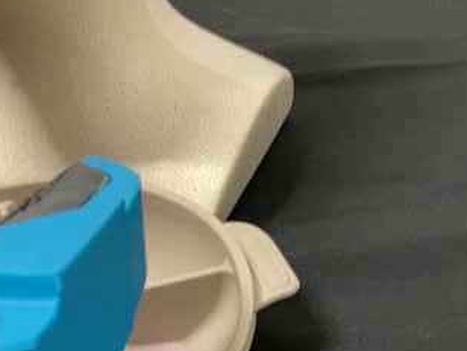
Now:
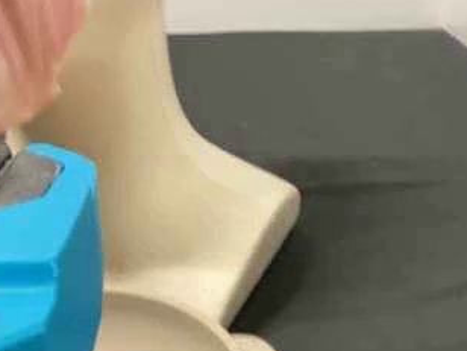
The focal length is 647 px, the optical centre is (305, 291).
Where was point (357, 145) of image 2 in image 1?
[358, 27]
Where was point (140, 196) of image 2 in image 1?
[116, 78]
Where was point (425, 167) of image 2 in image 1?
[433, 49]
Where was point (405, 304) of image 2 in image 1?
[413, 195]
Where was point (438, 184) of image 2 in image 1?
[448, 66]
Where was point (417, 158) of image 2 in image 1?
[425, 39]
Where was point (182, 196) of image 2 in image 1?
[164, 78]
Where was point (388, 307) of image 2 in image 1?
[395, 199]
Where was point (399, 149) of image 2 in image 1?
[405, 30]
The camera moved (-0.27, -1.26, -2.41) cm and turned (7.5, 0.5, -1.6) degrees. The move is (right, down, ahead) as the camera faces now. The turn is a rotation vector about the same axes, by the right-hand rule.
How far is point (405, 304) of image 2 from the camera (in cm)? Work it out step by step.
Match in image 1: (413, 195)
Lens distortion: small
With the camera's turn undone = (413, 195) rotated by (-7.5, -0.5, 1.6) degrees = (408, 283)
Parallax in y = 283 - 304 = -21 px
Pixels from centre = 283 - 291 = -8 px
Depth = (focal length * move down - pixels from centre * move ahead) / parallax = (647 * (-1.26) - (-8) * (-2.41)) / (-21) = (-815.22 - 19.28) / (-21) = -834.5 / (-21) = 39.7 cm
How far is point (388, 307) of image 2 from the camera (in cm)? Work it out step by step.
Match in image 1: (395, 199)
Lens distortion: small
With the camera's turn undone = (395, 199) rotated by (-7.5, -0.5, 1.6) degrees = (390, 287)
Parallax in y = 287 - 307 = -20 px
Pixels from centre = 287 - 291 = -4 px
Depth = (focal length * move down - pixels from centre * move ahead) / parallax = (647 * (-1.26) - (-4) * (-2.41)) / (-20) = (-815.22 - 9.64) / (-20) = -824.86 / (-20) = 41.2 cm
